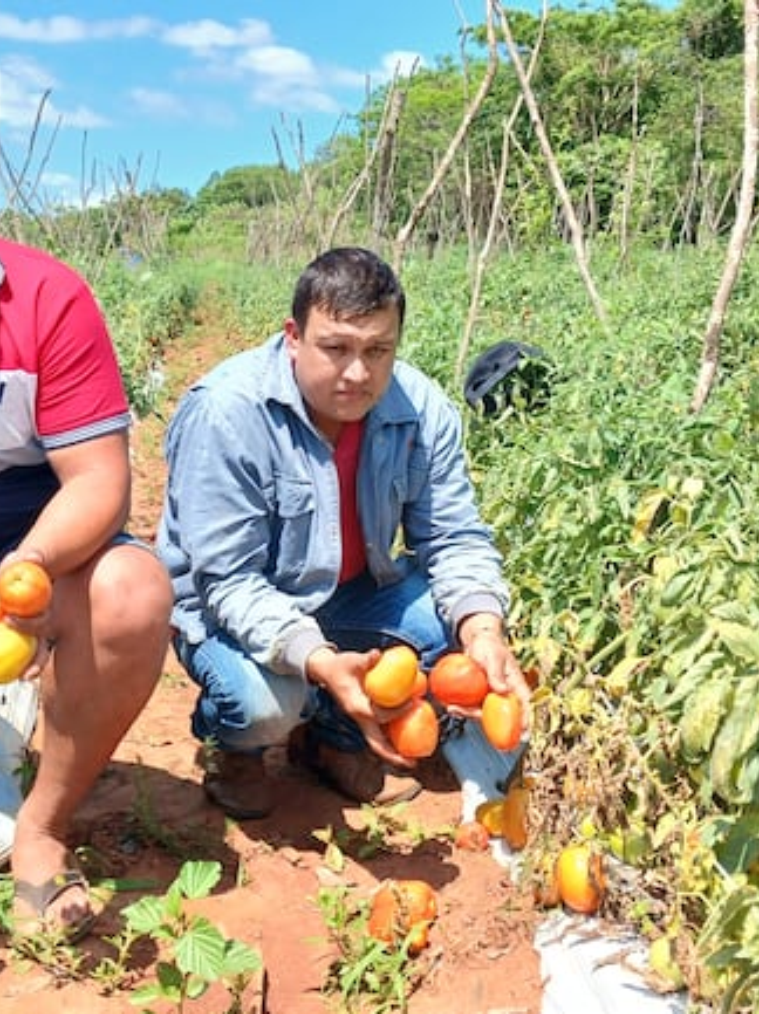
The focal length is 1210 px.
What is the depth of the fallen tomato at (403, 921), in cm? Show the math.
Edges: (411, 880), (411, 954)
Physical size ≈ 12.4 cm
Size in the image = 954 - 880 = 74 px
Distance = focal length * physical size / size in the image = 1210 * 12.4 / 74 = 202.8 cm
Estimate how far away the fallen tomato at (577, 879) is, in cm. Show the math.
Edges: (577, 844), (577, 914)
Physical size ≈ 11.3 cm
Size in the image = 914 - 844 = 70 px
Distance = focal length * physical size / size in the image = 1210 * 11.3 / 70 = 195.3 cm
